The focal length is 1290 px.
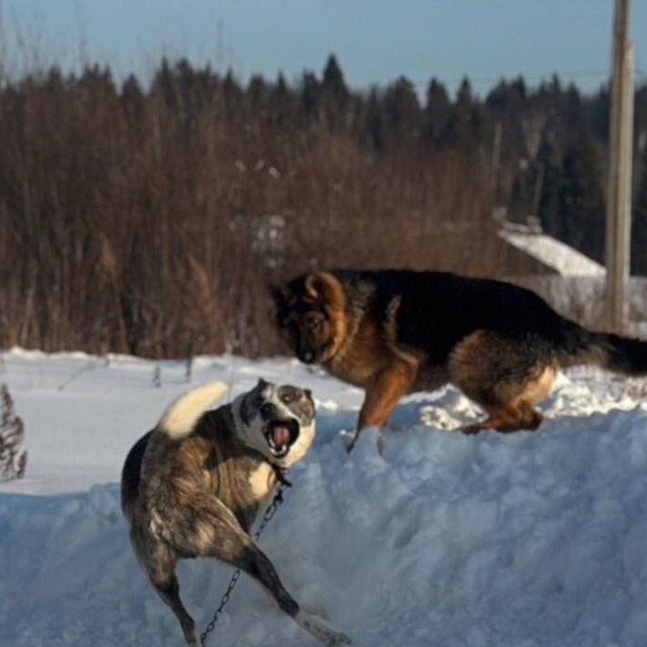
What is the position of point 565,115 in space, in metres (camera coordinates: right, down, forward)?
(14.88, -12.80, 79.19)

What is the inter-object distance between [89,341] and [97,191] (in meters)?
2.24

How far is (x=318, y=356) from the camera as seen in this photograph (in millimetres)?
8222

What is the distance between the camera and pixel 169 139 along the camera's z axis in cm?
1904

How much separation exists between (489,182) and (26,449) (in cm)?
1368

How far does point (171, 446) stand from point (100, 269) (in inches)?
498

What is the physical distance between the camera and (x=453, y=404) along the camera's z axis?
27.9ft

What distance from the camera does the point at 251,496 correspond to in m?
6.15

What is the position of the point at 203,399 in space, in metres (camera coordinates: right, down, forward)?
(-0.56, 0.35, 5.98)

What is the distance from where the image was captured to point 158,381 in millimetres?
13935

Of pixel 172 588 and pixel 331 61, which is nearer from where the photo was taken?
pixel 172 588

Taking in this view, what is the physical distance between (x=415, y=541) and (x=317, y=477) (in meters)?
0.84

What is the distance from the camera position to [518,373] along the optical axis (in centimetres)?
777

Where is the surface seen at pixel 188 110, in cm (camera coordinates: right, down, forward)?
(-207, -328, 1974)

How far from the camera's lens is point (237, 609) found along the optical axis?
622 centimetres

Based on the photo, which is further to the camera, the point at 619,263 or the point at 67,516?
the point at 619,263

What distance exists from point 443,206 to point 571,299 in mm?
2525

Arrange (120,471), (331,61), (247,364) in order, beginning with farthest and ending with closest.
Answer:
1. (331,61)
2. (247,364)
3. (120,471)

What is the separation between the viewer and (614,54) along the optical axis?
17884 mm

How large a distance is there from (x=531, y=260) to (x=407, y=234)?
382 centimetres

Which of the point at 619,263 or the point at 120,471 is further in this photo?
the point at 619,263

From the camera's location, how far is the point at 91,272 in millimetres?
18626

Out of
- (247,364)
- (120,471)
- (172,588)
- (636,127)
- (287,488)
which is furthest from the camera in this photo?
(636,127)
